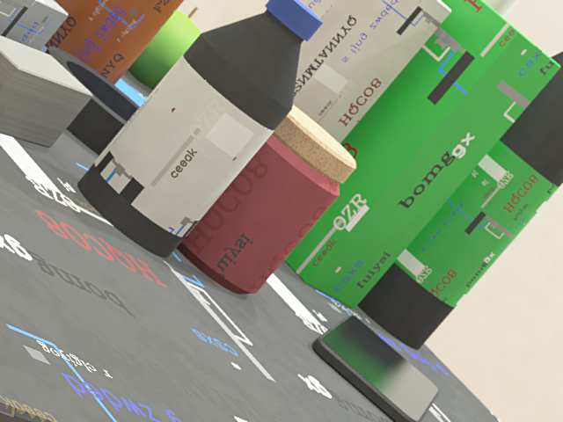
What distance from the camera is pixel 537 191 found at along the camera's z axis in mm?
1448

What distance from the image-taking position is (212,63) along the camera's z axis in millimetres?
1110

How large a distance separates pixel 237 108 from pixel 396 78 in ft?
1.007

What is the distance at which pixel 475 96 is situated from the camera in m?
1.370

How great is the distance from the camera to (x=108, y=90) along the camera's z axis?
1.334 meters

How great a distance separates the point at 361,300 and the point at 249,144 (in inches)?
12.99

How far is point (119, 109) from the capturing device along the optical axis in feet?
4.383

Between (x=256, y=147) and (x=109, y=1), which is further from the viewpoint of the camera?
(x=109, y=1)

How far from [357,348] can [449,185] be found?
0.595 ft

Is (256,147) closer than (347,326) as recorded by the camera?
Yes

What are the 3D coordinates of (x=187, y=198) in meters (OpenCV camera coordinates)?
(-0.050, -0.007, 1.122)

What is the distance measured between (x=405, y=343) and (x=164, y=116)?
406mm

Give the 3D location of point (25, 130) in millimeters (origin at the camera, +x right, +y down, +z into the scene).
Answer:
(-136, -43, 1132)

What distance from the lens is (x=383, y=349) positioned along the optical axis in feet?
4.388

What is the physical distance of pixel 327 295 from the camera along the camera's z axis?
1.411m

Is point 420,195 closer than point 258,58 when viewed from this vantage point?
No

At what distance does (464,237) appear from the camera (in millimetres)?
1447
